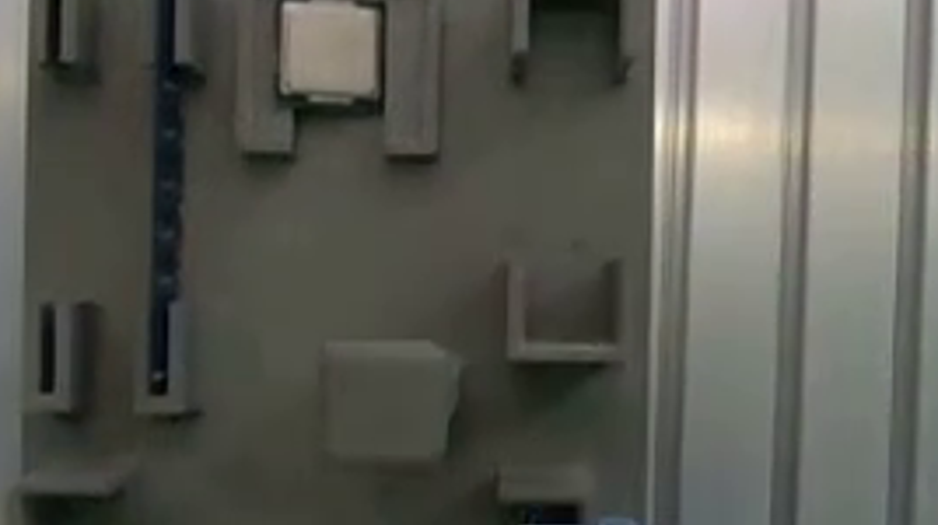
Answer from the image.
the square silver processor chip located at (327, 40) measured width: 3.1 cm
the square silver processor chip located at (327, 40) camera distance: 45.0 cm
